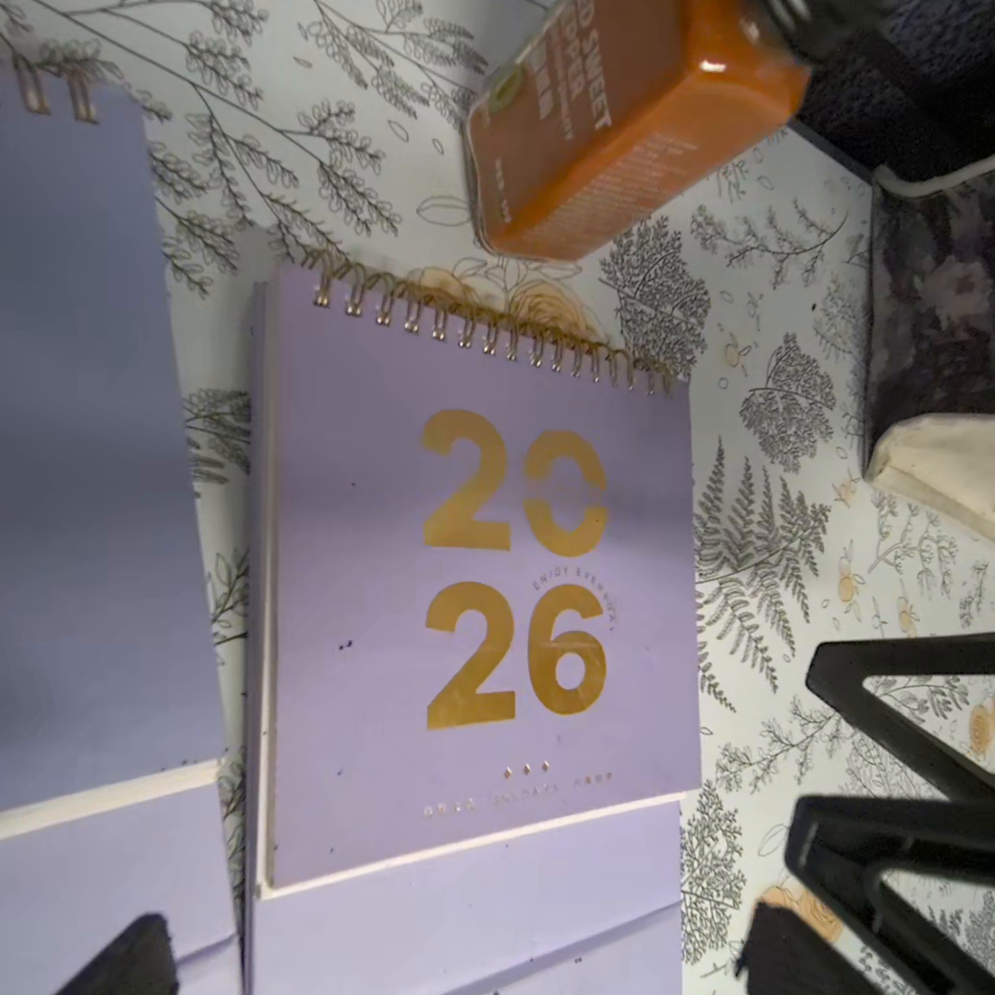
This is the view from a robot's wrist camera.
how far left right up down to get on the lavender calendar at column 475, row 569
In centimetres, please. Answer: right: 0.6 cm; up: 0.8 cm
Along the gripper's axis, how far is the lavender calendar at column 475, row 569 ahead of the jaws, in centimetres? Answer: 9.8 cm
